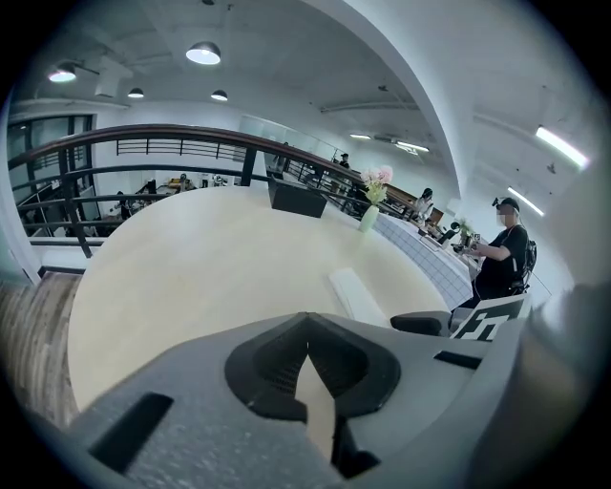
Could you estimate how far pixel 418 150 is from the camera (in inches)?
145.99

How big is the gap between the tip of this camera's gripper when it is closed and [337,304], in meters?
0.154

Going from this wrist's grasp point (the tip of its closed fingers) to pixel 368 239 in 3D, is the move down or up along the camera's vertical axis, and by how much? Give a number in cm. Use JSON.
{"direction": "up", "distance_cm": 6.3}

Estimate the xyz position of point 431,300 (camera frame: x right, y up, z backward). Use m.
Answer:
(0.397, -0.186, -0.352)

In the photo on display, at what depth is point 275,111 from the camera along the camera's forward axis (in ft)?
13.546

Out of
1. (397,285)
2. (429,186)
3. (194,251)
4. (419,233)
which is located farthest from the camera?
(429,186)

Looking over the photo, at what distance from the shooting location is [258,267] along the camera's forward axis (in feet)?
0.835

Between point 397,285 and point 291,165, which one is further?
point 291,165

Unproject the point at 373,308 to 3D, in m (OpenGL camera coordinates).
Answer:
(0.129, -0.127, -0.242)

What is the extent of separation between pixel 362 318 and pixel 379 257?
311 millimetres

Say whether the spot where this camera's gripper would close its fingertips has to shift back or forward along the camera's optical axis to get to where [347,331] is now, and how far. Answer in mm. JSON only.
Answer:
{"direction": "back", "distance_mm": 39}

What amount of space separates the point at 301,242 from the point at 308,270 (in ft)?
0.346

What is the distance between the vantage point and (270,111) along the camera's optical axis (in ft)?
13.376

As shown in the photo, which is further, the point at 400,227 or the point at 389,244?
the point at 400,227

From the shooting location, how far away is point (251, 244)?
0.304m

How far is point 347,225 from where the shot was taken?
2.035 feet

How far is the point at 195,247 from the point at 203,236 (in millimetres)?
41

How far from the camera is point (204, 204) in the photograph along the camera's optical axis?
37.2 cm

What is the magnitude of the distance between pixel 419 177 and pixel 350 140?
10.865 feet

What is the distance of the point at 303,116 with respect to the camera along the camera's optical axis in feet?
15.025

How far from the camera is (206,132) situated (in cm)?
54.5

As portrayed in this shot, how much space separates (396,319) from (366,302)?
6.7 cm

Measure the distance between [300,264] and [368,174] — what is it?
1.479 feet

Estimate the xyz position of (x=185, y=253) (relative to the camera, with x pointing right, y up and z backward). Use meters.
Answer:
(-0.214, -0.022, -0.215)

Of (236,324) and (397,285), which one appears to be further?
(397,285)

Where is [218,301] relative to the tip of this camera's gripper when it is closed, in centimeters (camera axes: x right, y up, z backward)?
(-12.9, -3.0, -6.5)

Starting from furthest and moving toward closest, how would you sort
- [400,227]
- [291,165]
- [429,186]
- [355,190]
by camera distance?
1. [291,165]
2. [429,186]
3. [355,190]
4. [400,227]
